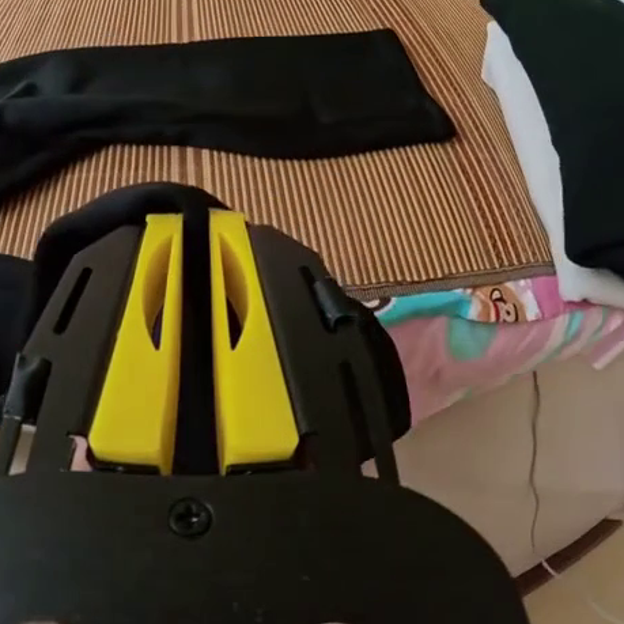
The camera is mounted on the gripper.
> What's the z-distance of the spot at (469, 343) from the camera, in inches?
11.9 in.
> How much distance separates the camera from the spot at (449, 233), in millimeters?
322 mm.
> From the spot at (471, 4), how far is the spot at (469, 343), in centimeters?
52.7 cm.
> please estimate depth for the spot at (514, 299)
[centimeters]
31.8 cm.
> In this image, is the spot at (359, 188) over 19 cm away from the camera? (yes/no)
Yes.
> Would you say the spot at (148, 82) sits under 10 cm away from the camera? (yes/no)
No.
